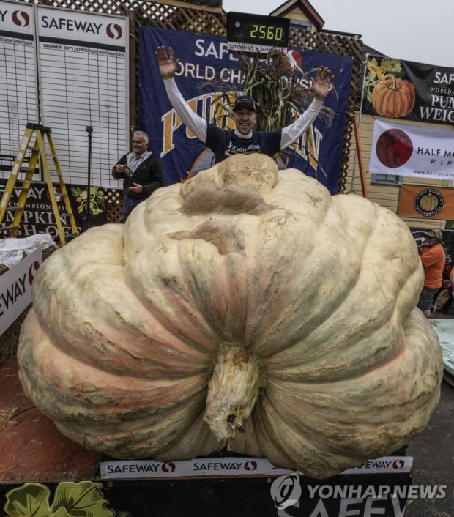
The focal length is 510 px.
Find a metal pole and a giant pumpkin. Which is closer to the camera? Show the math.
Metal pole: pixel (88, 179), depth ≈ 508.9 cm
Giant pumpkin: pixel (237, 327), depth ≈ 181.7 cm
Comparison: 181.7 < 508.9
Closer to the camera: giant pumpkin
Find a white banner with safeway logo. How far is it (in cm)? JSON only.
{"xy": [232, 467], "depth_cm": 204.0}
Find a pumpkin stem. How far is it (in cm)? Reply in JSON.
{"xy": [232, 390], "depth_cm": 176.5}
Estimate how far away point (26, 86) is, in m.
5.292
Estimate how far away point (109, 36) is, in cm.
533.9
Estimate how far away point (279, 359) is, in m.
1.834
